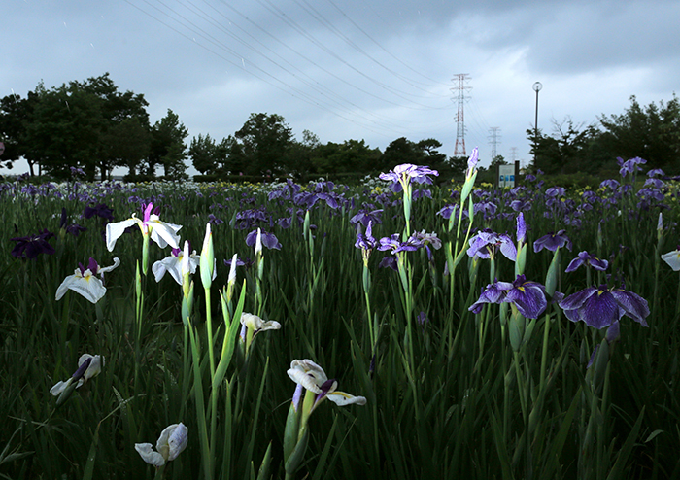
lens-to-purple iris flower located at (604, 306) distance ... 0.859 m
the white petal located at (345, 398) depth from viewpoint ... 0.829 m
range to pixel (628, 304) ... 0.859 m
